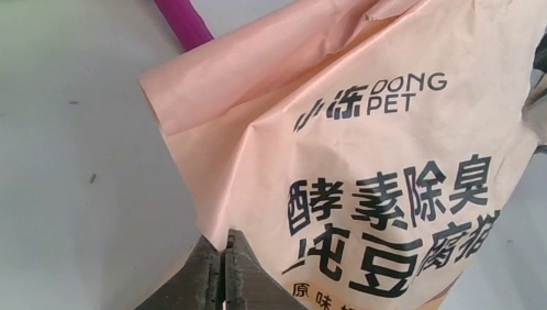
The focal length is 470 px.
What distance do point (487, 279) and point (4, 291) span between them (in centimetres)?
46.3

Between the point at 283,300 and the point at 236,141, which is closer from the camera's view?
the point at 283,300

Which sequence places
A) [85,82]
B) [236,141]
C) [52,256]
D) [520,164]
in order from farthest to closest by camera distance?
[85,82] > [52,256] > [520,164] > [236,141]

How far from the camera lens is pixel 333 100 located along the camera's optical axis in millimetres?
153

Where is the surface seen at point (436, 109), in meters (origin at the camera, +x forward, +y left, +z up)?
(0.178, -0.058, 0.016)

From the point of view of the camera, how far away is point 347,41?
14.5cm

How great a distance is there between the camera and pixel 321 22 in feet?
0.450

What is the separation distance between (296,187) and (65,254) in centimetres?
19.2

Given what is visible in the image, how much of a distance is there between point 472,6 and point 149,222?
0.241 metres

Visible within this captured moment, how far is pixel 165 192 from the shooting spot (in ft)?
1.128

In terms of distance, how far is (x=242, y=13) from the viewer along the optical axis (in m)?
0.498

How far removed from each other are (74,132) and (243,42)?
239 millimetres

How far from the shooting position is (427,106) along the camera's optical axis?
17.6 centimetres

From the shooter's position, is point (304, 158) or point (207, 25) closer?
point (304, 158)

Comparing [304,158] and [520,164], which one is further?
[520,164]

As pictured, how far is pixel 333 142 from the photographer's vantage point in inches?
6.25

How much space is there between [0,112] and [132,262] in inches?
5.28

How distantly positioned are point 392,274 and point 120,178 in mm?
215

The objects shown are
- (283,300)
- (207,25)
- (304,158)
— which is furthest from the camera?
(207,25)

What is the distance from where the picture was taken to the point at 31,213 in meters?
0.282

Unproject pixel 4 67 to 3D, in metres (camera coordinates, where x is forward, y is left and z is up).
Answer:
(0.320, 0.190, 0.062)

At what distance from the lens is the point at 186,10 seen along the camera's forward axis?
1.337 ft

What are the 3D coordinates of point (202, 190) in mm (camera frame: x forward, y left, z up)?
(129, 20, -10)
